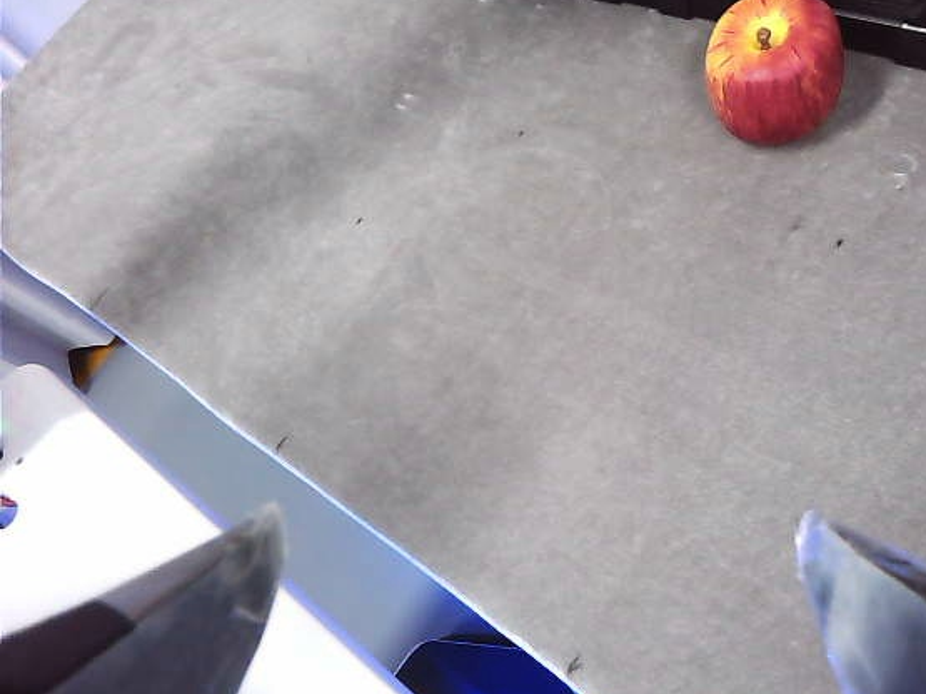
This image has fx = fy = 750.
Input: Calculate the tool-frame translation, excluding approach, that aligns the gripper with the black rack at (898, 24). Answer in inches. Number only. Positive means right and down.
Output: (7.4, -4.2)
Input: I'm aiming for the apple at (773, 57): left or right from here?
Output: right
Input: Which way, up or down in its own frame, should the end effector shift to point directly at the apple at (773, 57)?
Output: up
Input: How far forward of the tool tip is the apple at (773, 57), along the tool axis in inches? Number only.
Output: 11.3
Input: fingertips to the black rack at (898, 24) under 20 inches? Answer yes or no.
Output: yes
